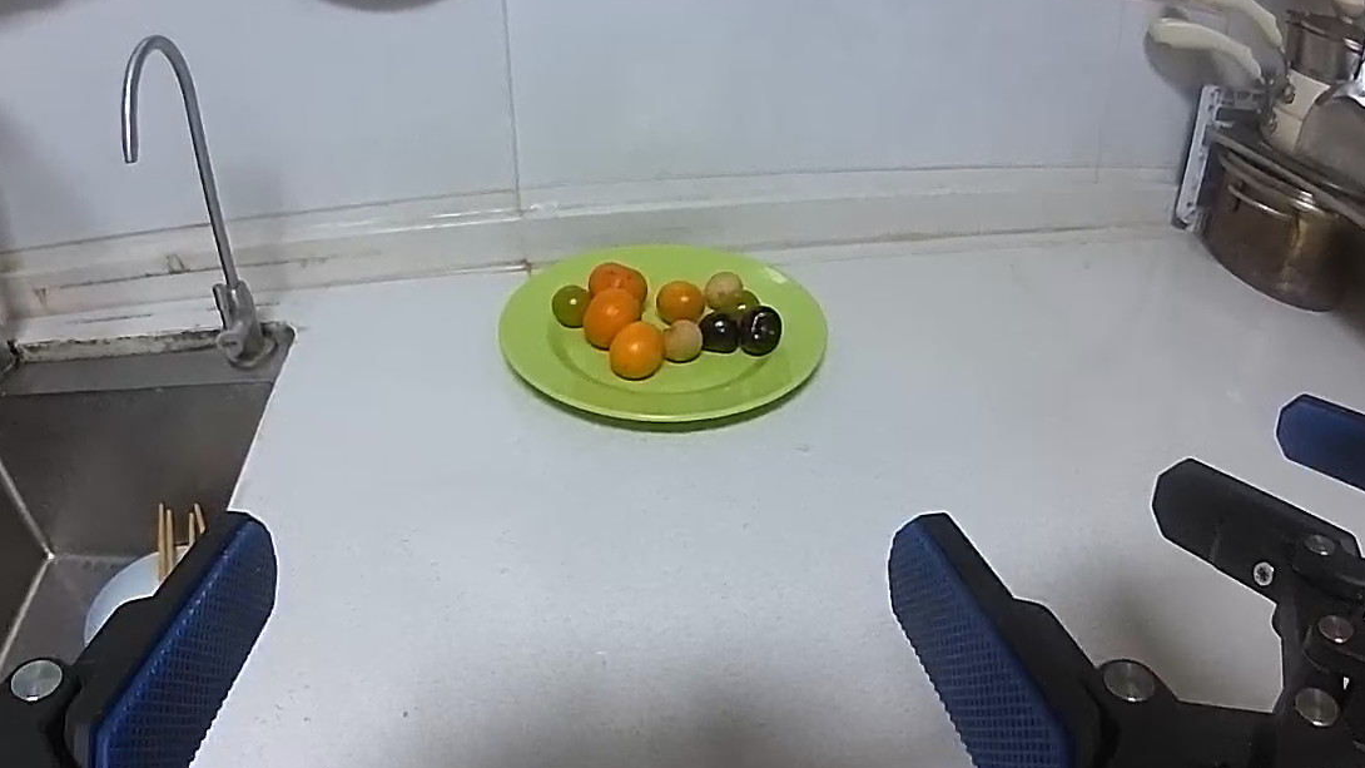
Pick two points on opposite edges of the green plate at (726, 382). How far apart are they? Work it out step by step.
Real size ≈ 21.7 cm
Edge pixels: (499, 334), (825, 334)
Size in pixels = 825 - 499 = 326 px
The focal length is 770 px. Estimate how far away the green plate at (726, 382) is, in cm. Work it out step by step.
Depth = focal length · real size / size in pixels = 770 · 21.7 / 326 = 51.3 cm
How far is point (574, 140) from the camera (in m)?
0.605
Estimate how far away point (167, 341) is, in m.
0.574
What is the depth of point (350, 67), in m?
0.555
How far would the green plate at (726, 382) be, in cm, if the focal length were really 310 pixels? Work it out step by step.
Depth = focal length · real size / size in pixels = 310 · 21.7 / 326 = 20.6 cm
